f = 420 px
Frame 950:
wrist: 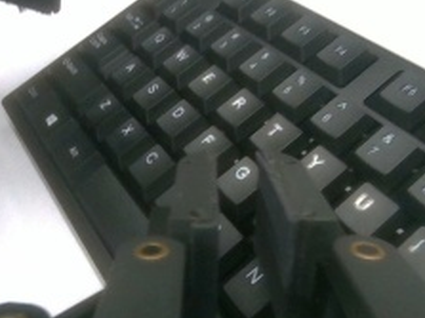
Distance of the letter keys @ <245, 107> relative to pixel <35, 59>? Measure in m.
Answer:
0.14 metres
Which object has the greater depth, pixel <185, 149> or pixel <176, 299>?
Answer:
Pixel <185, 149>
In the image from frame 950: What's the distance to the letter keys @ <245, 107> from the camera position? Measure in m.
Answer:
0.15 metres
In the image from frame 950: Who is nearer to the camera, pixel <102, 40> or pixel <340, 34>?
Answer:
Pixel <340, 34>
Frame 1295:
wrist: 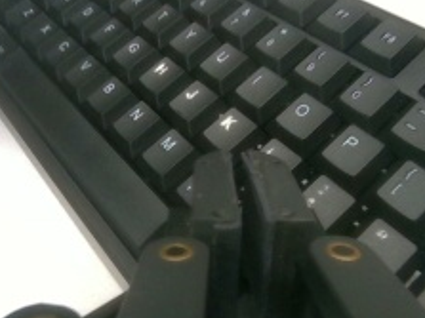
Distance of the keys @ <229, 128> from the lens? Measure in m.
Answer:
0.13 metres
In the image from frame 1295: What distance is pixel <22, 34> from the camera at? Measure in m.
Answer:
0.19 metres
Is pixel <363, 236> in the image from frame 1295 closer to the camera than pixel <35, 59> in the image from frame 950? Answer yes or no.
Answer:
Yes
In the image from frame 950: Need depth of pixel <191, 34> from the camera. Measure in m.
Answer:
0.18 metres
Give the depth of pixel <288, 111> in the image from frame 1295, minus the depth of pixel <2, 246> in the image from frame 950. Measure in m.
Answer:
-0.03 metres
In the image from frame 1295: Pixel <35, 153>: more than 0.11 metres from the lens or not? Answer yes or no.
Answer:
Yes
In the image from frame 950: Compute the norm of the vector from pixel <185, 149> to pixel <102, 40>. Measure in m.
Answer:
0.08 metres
